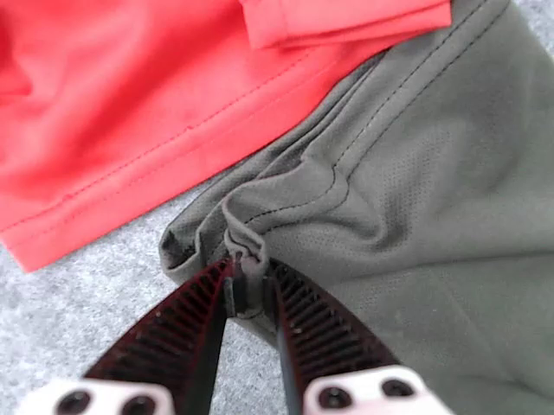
**Question:** Depth reading at the dark olive fabric shirt @ (x=416, y=173)?
Options: 0.132m | 0.071m | 0.038m
**Answer:** 0.132m

**Question:** I want to know how far the spot at pixel (x=24, y=42) is from the camera.
Options: 0.112m | 0.266m | 0.410m | 0.173m
**Answer:** 0.112m

**Question:** how far away is the spot at pixel (x=498, y=297) from the camera in this shot
Options: 0.150m | 0.072m | 0.313m
**Answer:** 0.150m

